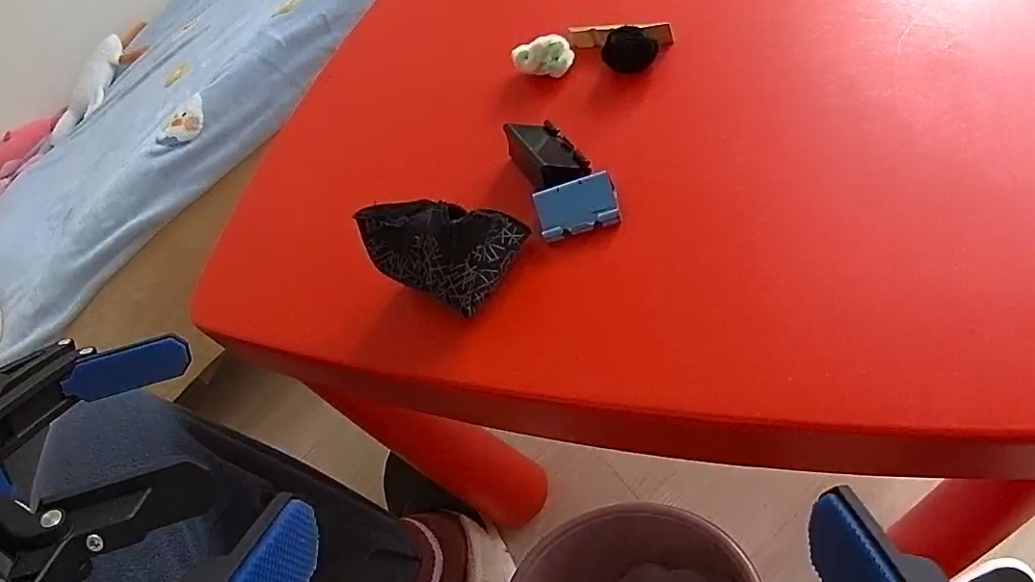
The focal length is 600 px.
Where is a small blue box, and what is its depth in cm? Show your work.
Position in the image: (576, 208)
Edges: (536, 219), (617, 195)
Size in pixels = √((617 - 536)² + (219 - 195)²) = 84 px
Physical size ≈ 3.3 cm
Depth = focal length × physical size / size in pixels = 600 × 3.3 / 84 = 23.6 cm
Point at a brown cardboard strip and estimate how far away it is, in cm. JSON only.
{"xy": [594, 37], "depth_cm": 29.4}
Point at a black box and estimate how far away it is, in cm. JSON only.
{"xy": [545, 150], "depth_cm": 24.8}
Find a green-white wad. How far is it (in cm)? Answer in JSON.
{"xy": [545, 56], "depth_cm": 28.4}
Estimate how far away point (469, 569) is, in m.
0.586
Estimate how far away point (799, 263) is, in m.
0.196
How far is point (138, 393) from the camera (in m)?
0.312
